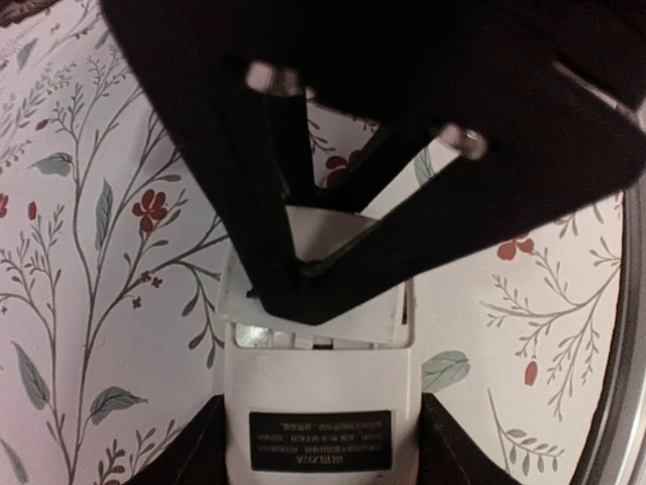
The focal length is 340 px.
further back: the surface at 264,391 or the surface at 462,308 ... the surface at 462,308
shallower of the surface at 82,160 and the surface at 393,411 ... the surface at 393,411
the surface at 506,309 distance to camera ... 0.103m
the surface at 82,160 distance from the surface at 393,411 ... 0.151m
